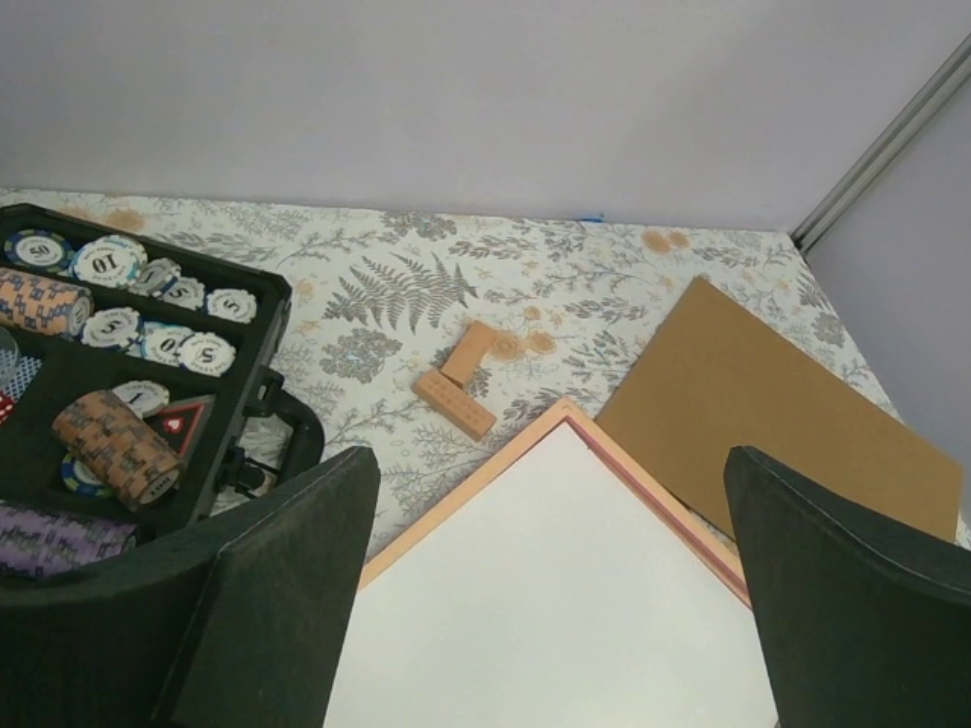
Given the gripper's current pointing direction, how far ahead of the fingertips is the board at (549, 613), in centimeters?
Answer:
10.1
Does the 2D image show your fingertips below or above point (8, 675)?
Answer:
above
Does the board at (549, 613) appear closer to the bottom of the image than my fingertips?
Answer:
yes
